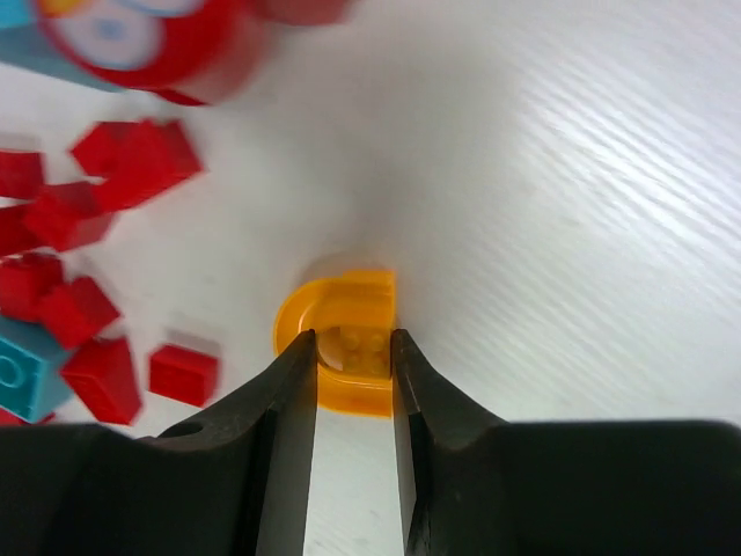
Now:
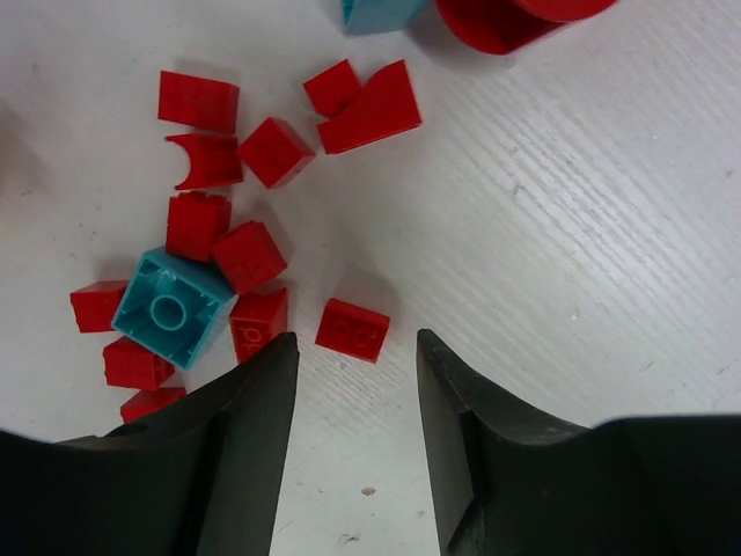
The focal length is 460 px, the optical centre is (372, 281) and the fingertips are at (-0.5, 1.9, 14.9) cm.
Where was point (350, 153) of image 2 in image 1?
[148, 206]
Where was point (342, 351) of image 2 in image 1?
[173, 396]
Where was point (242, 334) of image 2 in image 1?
[80, 386]
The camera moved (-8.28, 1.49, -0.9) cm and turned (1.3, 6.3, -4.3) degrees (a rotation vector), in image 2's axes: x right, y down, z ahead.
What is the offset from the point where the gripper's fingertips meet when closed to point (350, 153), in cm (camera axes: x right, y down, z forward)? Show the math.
In image 1: (148, 206)
Lens distortion: small
Corrected for the turn = (148, 206) rotated by (-1.3, -6.3, 4.3) degrees = (89, 193)
Disparity in x = 89 − 350 = -261 px
Pixels from centre = 89 − 372 = -283 px
Depth = (focal length × move right − pixels from centre × move ahead) / disparity = (460 × (-8.28) − (-283) × (-0.9)) / (-261) = (-3808.8 − 254.7) / (-261) = -4063.5 / (-261) = 15.6 cm
Right of the camera = (x − centre x) × depth / focal length = (350 − 372) × 15.6 / 460 = -0.7 cm
Down from the camera = (y − centre y) × depth / focal length = (153 − 281) × 15.6 / 460 = -4.3 cm
Offset = (right, down, depth) − fingertips = (-0.7, -4.3, 15.6) − (-0.5, 1.9, 14.9) = (-0.2, -6.2, 0.7) cm
Between the fingers? no
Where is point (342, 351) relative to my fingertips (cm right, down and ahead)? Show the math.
In image 1: (173, 396)
Lens distortion: small
Corrected for the turn = (173, 396) rotated by (-1.3, -6.3, 4.3) degrees = (99, 396)
Disparity in x = 99 − 342 = -243 px
Pixels from centre = 99 − 372 = -273 px
Depth = (focal length × move right − pixels from centre × move ahead) / disparity = (460 × (-8.28) − (-273) × (-0.9)) / (-243) = (-3808.8 − 245.7) / (-243) = -4054.5 / (-243) = 16.7 cm
Right of the camera = (x − centre x) × depth / focal length = (342 − 372) × 16.7 / 460 = -1.1 cm
Down from the camera = (y − centre y) × depth / focal length = (351 − 281) × 16.7 / 460 = 2.5 cm
Offset = (right, down, depth) − fingertips = (-1.1, 2.5, 16.7) − (-0.5, 1.9, 14.9) = (-0.6, 0.6, 1.8) cm
Between the fingers? maybe
